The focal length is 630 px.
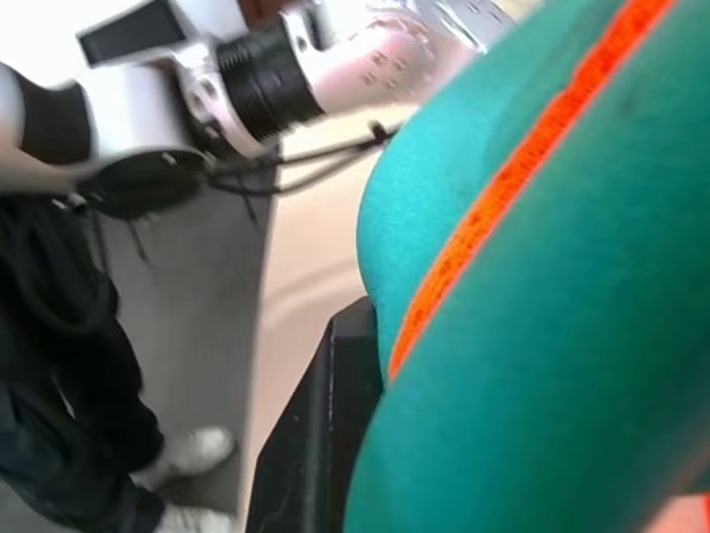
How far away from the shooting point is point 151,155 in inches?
12.50

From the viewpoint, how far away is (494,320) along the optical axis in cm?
4.9

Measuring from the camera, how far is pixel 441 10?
0.991ft

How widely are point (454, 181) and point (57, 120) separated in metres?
0.278

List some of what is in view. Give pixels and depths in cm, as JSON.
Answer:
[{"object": "teal strap", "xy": [570, 275], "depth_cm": 4.6}]

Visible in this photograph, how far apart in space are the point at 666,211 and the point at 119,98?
1.024ft

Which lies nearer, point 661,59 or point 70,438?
point 661,59

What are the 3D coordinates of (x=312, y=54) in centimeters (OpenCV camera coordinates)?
(-2.1, -10.4, 30.6)

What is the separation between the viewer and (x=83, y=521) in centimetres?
90.2

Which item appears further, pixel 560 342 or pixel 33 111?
pixel 33 111

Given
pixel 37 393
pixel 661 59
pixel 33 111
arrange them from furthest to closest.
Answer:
pixel 37 393 > pixel 33 111 > pixel 661 59

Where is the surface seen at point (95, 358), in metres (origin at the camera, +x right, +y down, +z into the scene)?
(-0.363, 0.129, 0.874)

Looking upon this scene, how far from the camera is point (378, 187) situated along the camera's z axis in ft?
0.281

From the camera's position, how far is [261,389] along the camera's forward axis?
0.382 metres

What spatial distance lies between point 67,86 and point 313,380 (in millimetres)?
293

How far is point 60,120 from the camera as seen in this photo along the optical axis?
298mm

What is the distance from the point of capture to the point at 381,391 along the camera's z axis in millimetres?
68
